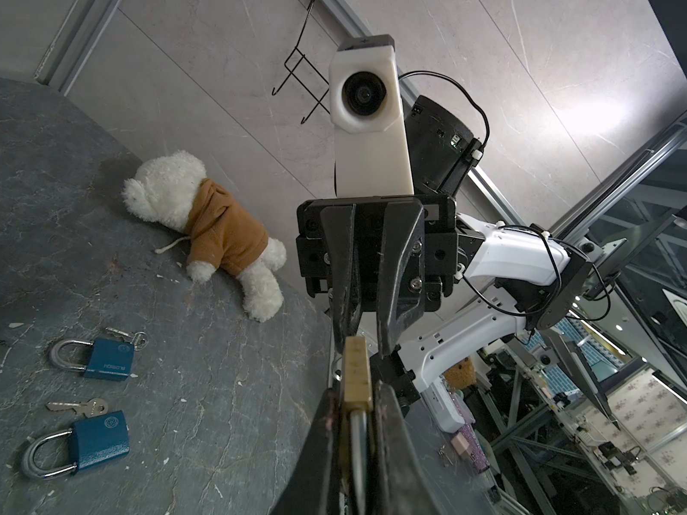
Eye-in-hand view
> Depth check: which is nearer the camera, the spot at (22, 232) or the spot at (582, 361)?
spot at (22, 232)
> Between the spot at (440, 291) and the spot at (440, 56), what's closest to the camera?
spot at (440, 291)
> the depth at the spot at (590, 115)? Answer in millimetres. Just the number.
610
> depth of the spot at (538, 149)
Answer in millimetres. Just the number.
636
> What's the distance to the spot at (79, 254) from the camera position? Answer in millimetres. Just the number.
369
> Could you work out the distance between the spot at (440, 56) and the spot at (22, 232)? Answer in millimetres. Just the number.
708
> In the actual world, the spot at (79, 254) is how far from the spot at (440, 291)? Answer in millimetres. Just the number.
426
